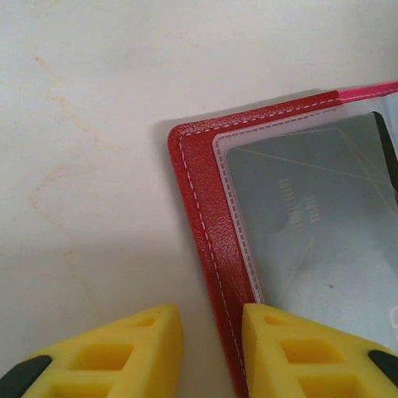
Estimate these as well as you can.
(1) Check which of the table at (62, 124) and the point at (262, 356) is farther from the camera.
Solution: the table at (62, 124)
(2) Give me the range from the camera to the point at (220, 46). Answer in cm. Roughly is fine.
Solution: 10 cm
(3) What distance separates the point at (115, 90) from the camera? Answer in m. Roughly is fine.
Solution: 0.09 m
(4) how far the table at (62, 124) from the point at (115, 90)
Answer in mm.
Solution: 18 mm
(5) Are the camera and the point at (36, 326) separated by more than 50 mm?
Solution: yes
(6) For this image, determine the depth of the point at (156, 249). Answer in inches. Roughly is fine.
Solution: 4 in
